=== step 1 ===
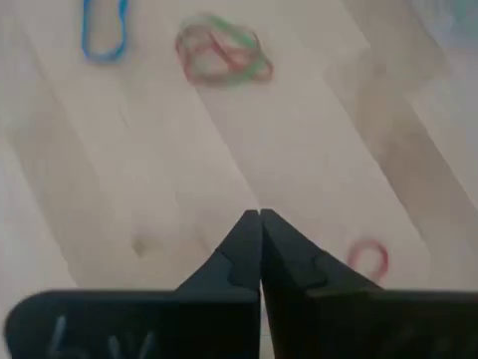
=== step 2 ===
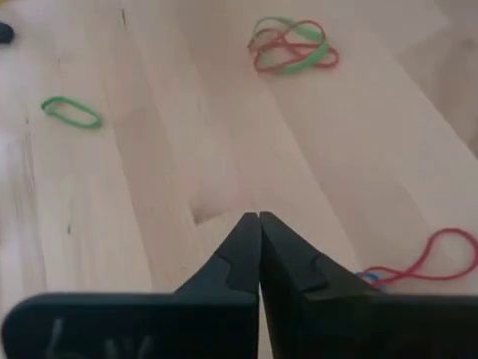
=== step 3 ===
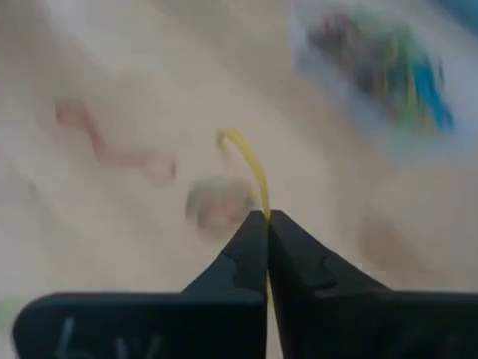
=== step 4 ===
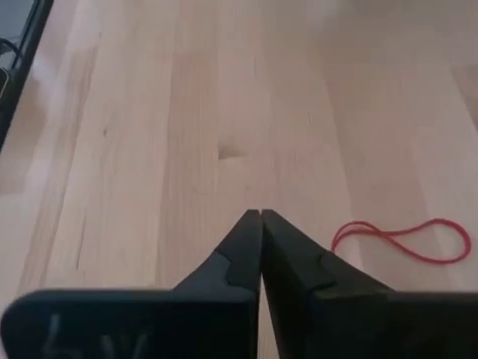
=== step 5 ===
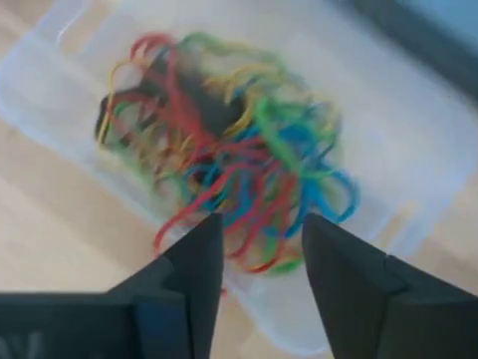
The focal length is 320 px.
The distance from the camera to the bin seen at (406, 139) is 23.6 cm.
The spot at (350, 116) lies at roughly 23.3 cm from the camera.
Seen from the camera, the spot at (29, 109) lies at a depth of 21.4 cm.
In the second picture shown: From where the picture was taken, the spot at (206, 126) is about 26.9 cm away.
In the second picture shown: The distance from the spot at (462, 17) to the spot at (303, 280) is 27.0 cm.
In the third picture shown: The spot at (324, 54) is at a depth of 36.7 cm.
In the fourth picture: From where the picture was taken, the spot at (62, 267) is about 24.4 cm away.
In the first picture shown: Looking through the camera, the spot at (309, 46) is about 25.7 cm away.
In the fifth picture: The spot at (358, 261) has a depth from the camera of 7.2 cm.
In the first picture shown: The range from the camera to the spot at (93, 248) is 22.4 cm.
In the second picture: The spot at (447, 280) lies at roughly 18.9 cm from the camera.
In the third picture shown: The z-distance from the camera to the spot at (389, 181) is 34.2 cm.
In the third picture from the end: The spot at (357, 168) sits 34.3 cm from the camera.
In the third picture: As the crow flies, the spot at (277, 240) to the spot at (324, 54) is 33.5 cm.
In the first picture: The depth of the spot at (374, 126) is 25.0 cm.
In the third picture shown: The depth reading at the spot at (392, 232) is 33.0 cm.
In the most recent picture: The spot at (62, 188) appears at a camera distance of 21.2 cm.
